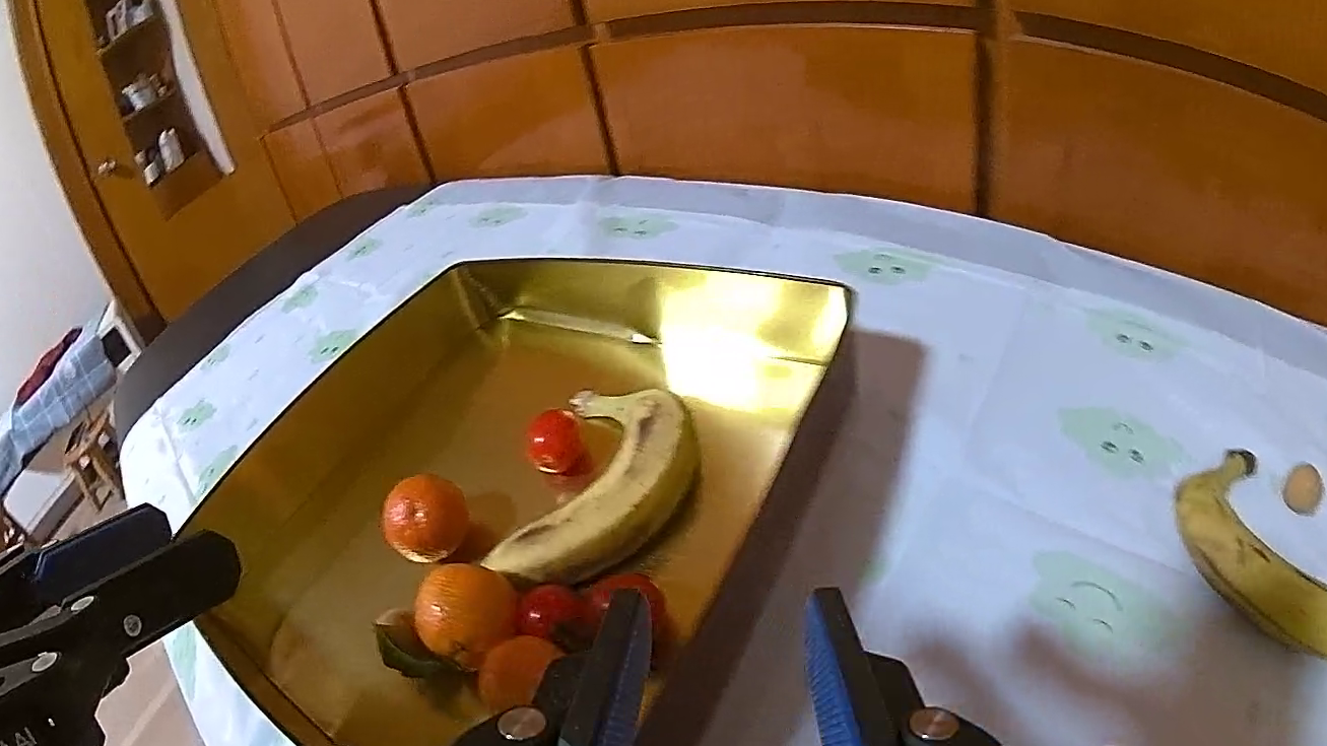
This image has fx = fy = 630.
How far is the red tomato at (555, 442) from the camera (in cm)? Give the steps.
Actual size ≈ 2.9 cm
Endpoints: (555, 409), (555, 472)
Size in pixels = 472 - 409 = 63 px
Distance = focal length × actual size / size in pixels = 630 × 2.9 / 63 = 29.0 cm
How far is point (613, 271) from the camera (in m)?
0.34
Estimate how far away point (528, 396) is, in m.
0.34
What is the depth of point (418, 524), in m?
0.24
